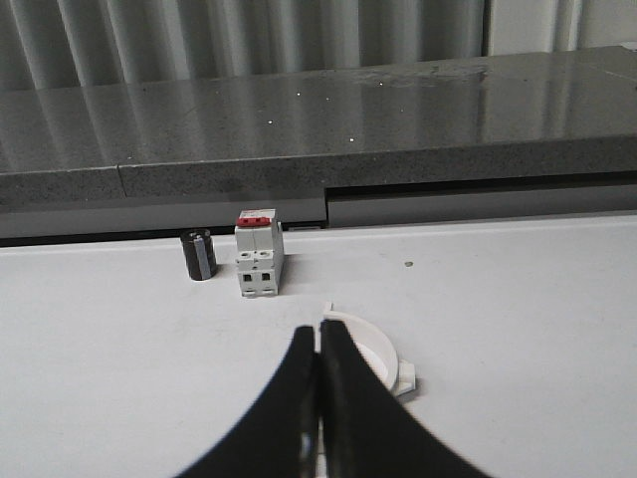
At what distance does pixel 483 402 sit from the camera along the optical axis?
332 millimetres

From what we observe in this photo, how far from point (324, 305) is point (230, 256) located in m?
0.14

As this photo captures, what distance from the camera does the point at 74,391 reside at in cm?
37.3

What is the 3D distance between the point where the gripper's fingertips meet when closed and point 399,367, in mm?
246

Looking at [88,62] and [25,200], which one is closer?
[25,200]

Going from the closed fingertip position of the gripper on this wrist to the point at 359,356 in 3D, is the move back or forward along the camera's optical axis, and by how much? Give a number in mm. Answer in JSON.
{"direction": "back", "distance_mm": 23}

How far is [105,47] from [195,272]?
2.733 ft

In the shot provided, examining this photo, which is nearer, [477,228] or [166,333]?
[166,333]

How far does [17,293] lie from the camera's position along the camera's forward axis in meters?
0.51

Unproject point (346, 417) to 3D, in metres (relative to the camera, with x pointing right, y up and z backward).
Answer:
(0.005, -0.029, -0.075)

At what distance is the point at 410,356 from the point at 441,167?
0.759 feet

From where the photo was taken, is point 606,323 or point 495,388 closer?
point 495,388

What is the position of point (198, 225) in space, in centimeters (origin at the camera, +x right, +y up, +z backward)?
(-14.2, 0.2, -59.8)

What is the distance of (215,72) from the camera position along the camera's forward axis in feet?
3.66

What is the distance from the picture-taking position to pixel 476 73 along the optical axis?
874 mm

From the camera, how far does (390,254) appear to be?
518 mm

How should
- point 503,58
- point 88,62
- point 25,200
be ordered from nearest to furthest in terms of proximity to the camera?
1. point 25,200
2. point 503,58
3. point 88,62

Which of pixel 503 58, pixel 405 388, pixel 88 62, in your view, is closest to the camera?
pixel 405 388

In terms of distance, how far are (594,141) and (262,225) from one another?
1.152ft

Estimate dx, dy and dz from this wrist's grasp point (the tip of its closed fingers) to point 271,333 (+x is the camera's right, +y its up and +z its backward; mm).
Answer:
(-41, -58, -301)

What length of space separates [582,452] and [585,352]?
95 millimetres

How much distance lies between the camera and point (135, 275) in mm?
522

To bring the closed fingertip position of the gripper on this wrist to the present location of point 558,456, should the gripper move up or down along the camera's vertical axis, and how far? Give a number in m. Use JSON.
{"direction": "down", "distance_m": 0.103}

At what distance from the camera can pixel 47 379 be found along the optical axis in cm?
38.7

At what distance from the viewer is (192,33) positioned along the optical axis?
3.476 ft

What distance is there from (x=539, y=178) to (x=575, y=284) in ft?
0.52

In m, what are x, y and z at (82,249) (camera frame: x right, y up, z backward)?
(-0.276, -0.026, -0.584)
